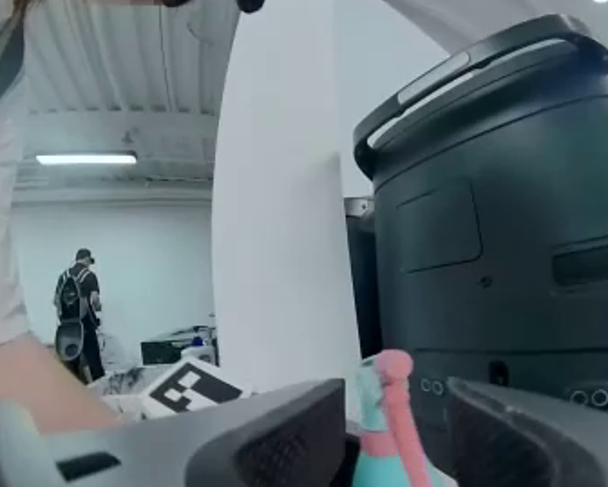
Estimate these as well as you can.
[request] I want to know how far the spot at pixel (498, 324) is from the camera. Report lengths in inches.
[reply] roughly 11 in
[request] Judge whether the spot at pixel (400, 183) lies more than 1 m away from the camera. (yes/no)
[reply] no
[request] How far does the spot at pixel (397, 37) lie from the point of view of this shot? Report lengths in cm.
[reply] roughly 225 cm
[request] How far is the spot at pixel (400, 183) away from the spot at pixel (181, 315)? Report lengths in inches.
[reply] roughly 159 in
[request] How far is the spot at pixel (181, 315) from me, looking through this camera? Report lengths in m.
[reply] roughly 3.85 m
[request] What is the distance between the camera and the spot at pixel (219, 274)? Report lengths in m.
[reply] roughly 0.44 m
